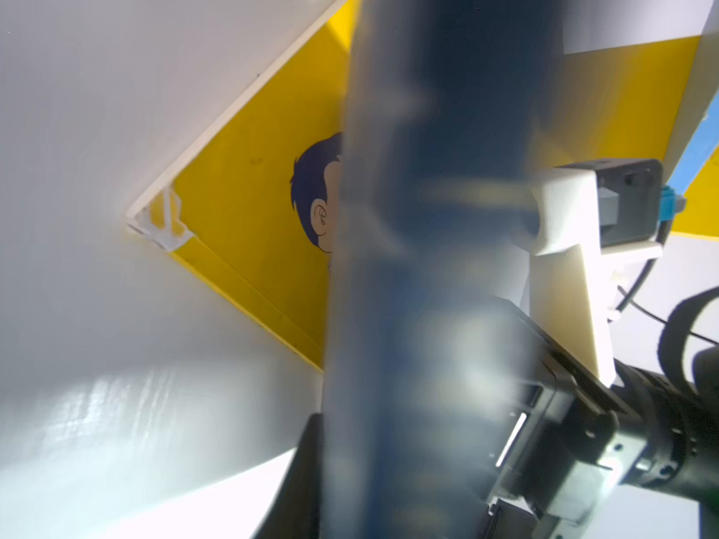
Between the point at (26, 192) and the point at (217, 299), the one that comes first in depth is the point at (26, 192).
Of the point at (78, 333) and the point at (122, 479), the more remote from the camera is the point at (122, 479).
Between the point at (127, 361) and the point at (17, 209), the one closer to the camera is the point at (17, 209).
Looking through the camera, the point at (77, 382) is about 8.4cm away.
